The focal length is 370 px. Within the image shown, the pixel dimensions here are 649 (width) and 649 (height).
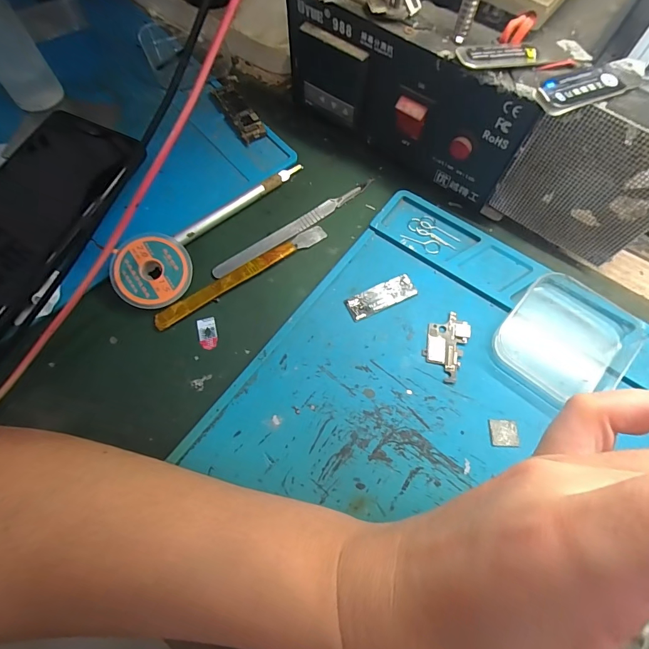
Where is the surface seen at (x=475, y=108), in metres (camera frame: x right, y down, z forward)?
(0.081, -0.115, 0.200)

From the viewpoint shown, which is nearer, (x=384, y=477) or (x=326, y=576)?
(x=326, y=576)

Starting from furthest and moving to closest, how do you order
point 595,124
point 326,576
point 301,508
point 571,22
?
point 571,22 → point 595,124 → point 301,508 → point 326,576

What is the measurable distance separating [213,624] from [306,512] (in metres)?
0.05

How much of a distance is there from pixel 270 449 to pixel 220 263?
118 millimetres

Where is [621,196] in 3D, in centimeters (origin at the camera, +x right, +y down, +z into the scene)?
(15.6, -6.7, 19.7)

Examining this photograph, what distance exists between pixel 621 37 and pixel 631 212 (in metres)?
0.22

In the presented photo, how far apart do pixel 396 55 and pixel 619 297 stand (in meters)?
0.20

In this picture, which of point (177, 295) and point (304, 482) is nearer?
point (304, 482)

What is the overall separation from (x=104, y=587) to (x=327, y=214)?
223 mm

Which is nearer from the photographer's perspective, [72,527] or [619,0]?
[72,527]

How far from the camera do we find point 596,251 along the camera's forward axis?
0.23m

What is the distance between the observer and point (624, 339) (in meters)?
0.21

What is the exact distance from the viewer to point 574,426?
133 mm

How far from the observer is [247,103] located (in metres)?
0.28

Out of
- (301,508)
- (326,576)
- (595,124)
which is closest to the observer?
(326,576)

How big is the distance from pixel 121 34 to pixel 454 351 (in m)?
0.37

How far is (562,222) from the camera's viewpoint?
8.94 inches

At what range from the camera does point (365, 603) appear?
0.12 metres

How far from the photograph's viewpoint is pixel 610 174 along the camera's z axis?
19.1 cm

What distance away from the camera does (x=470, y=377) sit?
0.21 metres

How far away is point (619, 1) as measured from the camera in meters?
0.21

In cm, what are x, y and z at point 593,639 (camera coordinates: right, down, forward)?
(5.7, 6.6, 7.9)
